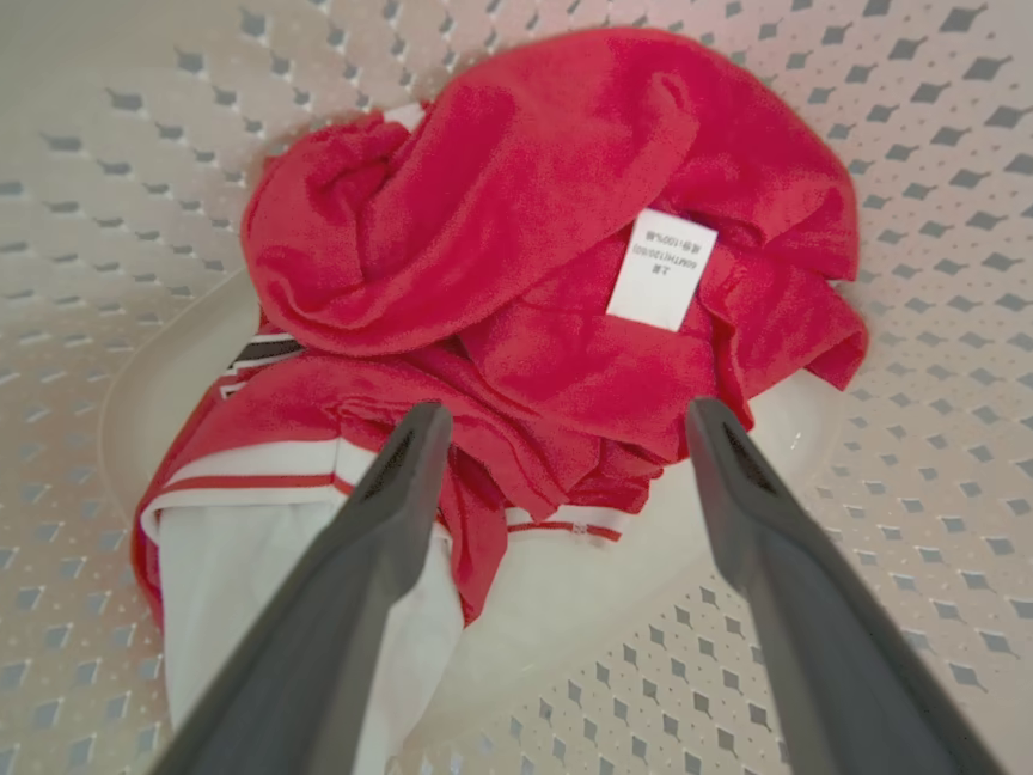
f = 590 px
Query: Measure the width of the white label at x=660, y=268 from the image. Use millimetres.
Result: 24 millimetres
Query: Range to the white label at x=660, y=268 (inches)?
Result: 6.9 inches
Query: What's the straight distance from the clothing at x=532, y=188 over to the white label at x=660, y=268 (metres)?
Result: 0.045 metres
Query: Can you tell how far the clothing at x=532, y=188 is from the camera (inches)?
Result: 6.2 inches
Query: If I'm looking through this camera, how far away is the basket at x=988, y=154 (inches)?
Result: 5.5 inches
